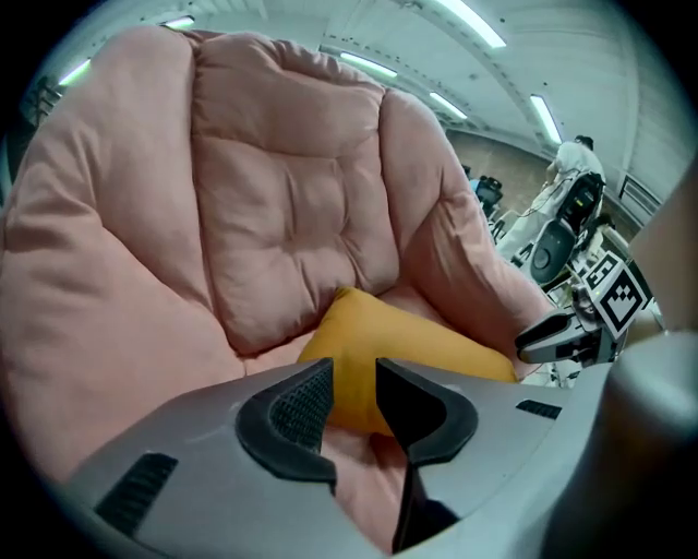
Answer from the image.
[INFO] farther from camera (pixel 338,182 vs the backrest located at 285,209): Pixel 338,182
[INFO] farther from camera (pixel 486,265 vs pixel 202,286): Pixel 486,265
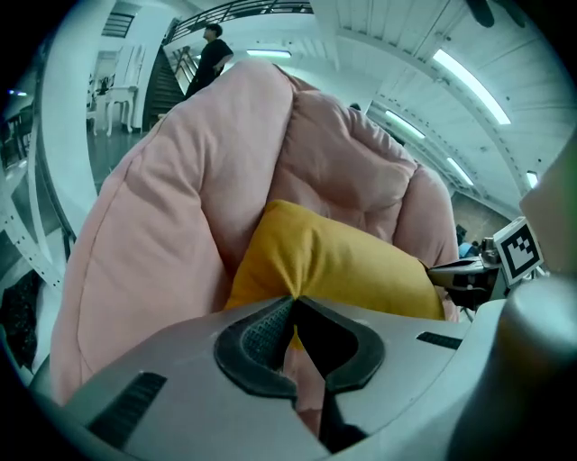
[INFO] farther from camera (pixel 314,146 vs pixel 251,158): Pixel 314,146
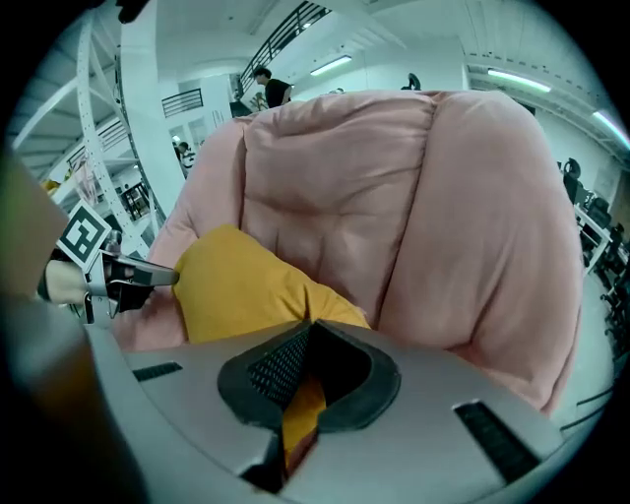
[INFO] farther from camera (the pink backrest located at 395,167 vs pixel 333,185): Pixel 333,185
